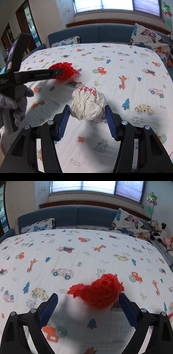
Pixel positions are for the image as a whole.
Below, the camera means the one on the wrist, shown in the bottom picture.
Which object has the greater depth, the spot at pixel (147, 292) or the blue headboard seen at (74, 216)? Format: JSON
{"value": "blue headboard seen at (74, 216)"}
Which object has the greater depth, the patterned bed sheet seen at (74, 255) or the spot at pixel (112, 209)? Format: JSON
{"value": "spot at pixel (112, 209)"}
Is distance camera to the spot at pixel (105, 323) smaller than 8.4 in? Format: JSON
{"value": true}
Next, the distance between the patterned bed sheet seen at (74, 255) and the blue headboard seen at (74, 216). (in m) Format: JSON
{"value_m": 0.933}
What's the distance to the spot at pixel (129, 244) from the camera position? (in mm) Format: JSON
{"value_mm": 305}
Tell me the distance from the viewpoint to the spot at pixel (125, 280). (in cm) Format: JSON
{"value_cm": 18.1}
